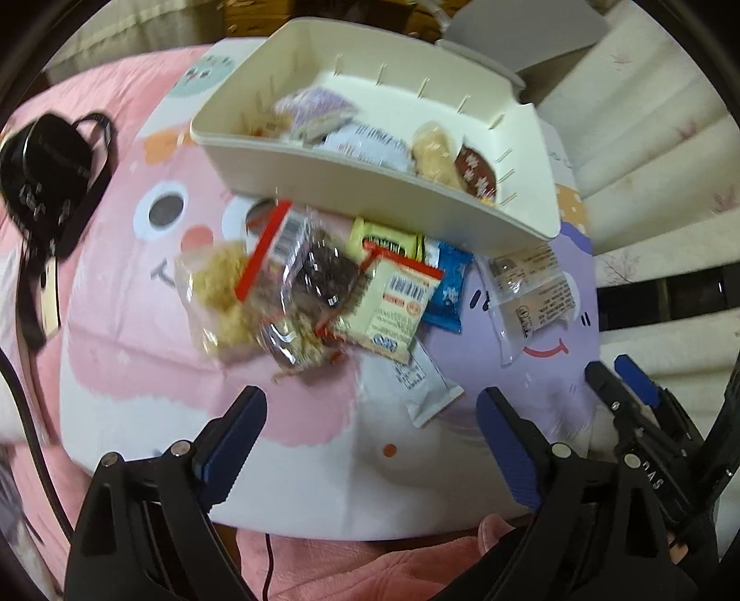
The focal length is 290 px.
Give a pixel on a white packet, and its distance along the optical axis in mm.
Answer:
(426, 383), 219 mm

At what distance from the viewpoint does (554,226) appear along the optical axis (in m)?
0.197

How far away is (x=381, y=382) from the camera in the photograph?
0.231 m

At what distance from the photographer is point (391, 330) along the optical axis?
20.2 cm

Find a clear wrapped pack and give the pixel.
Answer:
(531,296)

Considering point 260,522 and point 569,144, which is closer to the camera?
point 260,522

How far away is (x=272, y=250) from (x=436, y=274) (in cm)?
12.6

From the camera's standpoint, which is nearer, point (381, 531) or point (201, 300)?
point (201, 300)

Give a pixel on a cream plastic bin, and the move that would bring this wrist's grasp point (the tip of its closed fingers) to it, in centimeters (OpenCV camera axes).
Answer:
(351, 184), offset (-1.2, -12.7, 5.9)

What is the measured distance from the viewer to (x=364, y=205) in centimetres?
21.7

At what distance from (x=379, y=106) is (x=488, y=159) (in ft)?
0.500

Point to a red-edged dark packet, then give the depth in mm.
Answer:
(319,273), 189 mm

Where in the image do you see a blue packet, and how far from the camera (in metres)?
(448, 291), 0.232 metres

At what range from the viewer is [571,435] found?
0.877ft

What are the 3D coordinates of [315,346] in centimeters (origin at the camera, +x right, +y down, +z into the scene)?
(-3.6, 2.2, 19.2)

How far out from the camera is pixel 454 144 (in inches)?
9.57

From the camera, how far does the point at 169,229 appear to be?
0.693ft

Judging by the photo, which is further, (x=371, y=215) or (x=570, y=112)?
(x=570, y=112)

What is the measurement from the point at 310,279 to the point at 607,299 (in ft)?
1.322

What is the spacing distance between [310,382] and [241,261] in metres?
0.108

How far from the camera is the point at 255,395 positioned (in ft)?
0.324

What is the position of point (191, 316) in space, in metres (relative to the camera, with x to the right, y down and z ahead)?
(-0.130, 0.002, 0.180)
